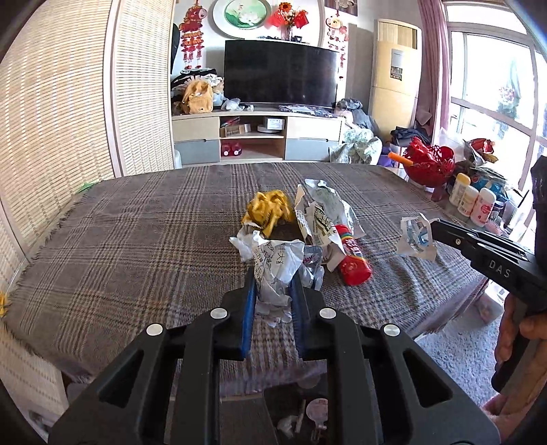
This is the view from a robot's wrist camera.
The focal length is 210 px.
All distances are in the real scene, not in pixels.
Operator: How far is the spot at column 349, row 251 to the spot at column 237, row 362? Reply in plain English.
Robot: I get 0.18 meters.
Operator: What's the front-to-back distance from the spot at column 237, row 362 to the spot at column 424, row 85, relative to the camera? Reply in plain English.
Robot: Looks like 1.21 meters.
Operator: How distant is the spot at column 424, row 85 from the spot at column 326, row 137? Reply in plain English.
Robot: About 1.29 meters.
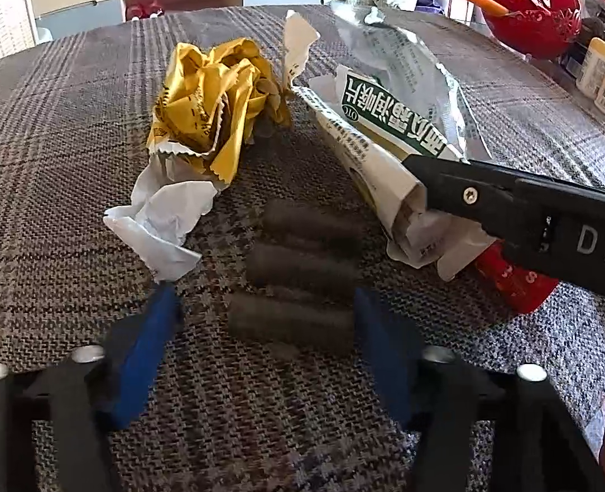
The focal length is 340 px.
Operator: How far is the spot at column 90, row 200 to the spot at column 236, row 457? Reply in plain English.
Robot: I get 0.13 meters.
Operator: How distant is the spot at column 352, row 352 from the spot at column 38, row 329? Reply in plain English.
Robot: About 0.12 meters.
